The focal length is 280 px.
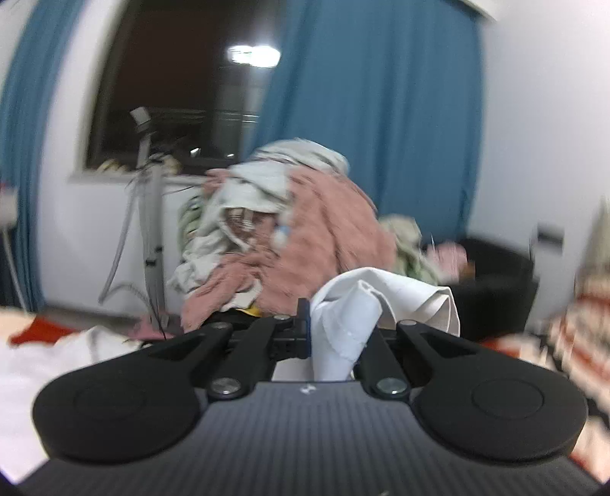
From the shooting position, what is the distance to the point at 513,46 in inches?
42.96

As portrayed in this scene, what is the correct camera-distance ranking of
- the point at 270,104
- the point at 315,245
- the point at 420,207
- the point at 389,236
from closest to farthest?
the point at 315,245
the point at 389,236
the point at 270,104
the point at 420,207

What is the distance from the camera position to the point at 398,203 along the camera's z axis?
1548 mm

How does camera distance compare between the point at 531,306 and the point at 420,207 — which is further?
the point at 420,207

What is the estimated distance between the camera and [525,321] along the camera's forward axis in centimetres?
104.1

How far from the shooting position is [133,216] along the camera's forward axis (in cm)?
127.2

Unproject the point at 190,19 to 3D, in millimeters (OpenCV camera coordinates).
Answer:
(-690, -1341, 1173)

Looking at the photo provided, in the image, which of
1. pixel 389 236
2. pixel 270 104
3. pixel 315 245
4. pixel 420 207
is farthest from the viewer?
pixel 420 207

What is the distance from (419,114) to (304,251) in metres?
1.191

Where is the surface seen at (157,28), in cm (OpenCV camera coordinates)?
(-88.9, -128.5, 113.4)

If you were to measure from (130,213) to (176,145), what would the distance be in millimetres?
451

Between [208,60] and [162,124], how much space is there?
45.0cm

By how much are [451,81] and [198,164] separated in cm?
163.7

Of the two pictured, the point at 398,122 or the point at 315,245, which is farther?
the point at 398,122

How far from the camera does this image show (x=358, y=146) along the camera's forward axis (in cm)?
142.7

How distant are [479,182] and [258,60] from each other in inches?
62.90

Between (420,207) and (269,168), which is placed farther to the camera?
(420,207)

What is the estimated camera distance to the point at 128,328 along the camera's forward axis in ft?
4.299

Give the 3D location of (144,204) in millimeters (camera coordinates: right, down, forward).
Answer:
(-718, -189, 1120)

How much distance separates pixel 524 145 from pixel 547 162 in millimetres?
213

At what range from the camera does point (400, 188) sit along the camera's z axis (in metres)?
1.528

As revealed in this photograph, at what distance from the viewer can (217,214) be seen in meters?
0.956

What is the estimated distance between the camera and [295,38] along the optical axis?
1195mm
